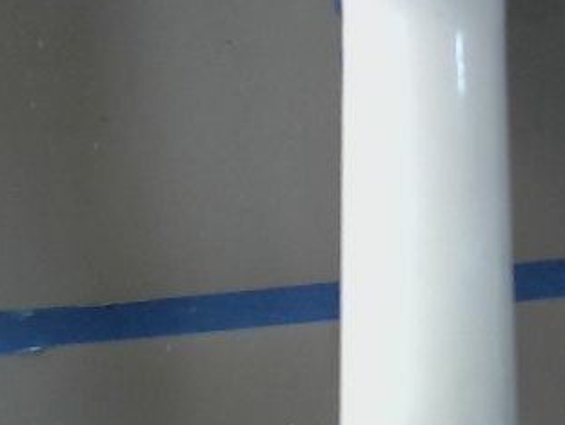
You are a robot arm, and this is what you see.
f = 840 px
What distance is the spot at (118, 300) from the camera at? About 21 centimetres
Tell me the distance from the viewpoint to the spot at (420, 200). About 13 centimetres
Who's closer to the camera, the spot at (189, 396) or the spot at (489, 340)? The spot at (489, 340)
